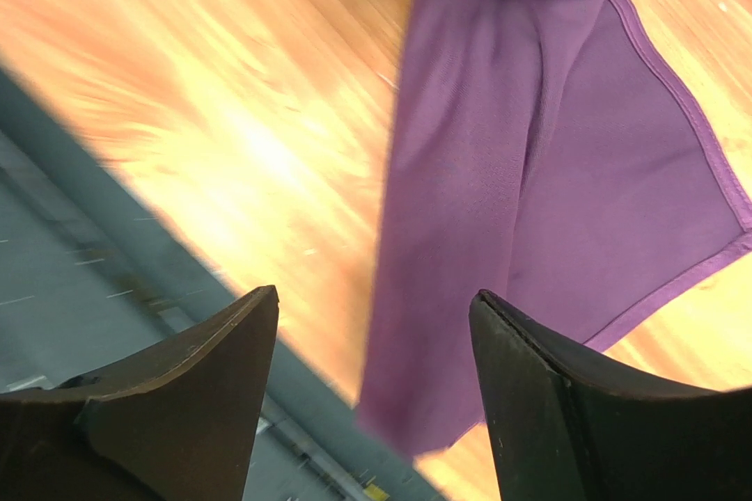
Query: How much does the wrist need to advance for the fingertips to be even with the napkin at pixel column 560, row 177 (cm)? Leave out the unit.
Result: 7.5
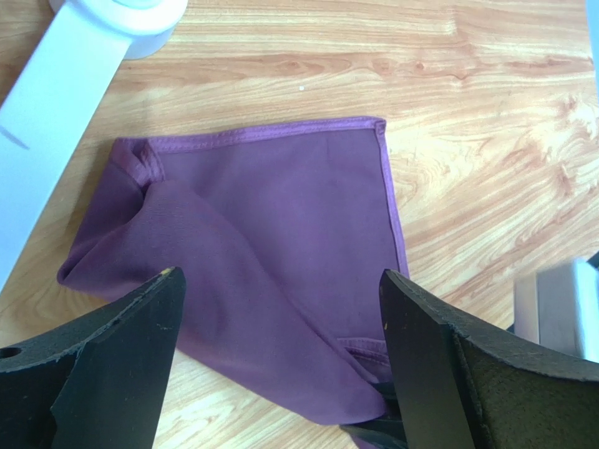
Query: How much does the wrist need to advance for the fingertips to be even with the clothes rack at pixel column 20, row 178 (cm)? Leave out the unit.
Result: 3.3
